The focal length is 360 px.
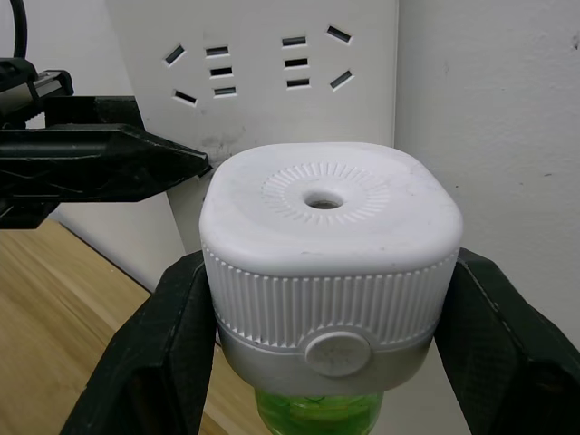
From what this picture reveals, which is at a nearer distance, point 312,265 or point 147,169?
point 312,265

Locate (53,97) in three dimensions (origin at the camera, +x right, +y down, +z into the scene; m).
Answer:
(-0.105, -0.052, 0.153)

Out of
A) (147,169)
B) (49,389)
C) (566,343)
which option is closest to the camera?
(566,343)

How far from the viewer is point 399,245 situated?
64 millimetres

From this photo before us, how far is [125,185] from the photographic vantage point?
4.76 inches

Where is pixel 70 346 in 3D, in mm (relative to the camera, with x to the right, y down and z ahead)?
(-240, 140, 379)

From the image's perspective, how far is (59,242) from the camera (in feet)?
1.71

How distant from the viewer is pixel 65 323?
0.40 meters

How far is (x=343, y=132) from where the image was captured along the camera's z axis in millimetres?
131

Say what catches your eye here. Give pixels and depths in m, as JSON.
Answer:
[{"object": "green liquid bottle", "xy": [317, 412], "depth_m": 0.091}, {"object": "white mosquito repellent heater", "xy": [326, 246], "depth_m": 0.063}]

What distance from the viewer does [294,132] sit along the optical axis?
0.430 feet

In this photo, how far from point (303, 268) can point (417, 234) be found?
2.3 cm

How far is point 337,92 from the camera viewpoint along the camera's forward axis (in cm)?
12.3

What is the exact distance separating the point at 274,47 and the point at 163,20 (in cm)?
3.5

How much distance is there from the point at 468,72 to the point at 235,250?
0.12 metres

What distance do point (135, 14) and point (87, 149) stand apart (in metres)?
0.04

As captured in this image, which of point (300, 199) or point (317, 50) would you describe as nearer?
point (300, 199)

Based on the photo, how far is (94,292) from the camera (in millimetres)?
442
